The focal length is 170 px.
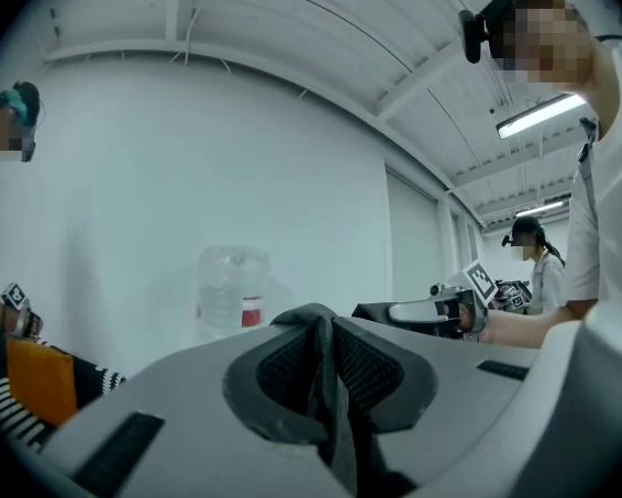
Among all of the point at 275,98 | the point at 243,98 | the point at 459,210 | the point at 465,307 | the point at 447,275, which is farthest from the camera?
the point at 459,210

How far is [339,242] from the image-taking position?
110.1cm

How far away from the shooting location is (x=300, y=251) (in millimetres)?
971

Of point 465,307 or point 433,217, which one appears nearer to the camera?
point 465,307

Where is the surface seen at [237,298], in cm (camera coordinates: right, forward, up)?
(-23.7, 51.4, -16.1)

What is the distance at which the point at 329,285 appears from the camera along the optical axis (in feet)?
3.320

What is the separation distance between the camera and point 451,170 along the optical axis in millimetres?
1989

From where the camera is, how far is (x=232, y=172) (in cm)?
86.6

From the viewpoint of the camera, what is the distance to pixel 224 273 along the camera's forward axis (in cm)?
51.5

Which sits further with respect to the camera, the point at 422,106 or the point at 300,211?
the point at 422,106

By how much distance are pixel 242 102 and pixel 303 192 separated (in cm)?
87.1

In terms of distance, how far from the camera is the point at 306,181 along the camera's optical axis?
1070 mm

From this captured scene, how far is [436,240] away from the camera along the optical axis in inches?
84.26

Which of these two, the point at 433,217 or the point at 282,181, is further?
the point at 433,217

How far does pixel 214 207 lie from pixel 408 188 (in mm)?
2285

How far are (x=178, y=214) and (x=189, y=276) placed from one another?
310mm

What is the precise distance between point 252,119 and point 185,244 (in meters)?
0.947

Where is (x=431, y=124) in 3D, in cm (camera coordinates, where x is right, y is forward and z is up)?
(138.5, 134.2, 145.3)

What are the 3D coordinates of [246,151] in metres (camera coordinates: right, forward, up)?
(-0.415, 0.920, 0.606)

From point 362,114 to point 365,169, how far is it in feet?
1.933

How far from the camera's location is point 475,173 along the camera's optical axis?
5.810 ft

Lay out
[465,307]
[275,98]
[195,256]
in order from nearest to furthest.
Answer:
[465,307]
[195,256]
[275,98]

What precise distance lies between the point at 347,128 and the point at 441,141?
1.342 meters
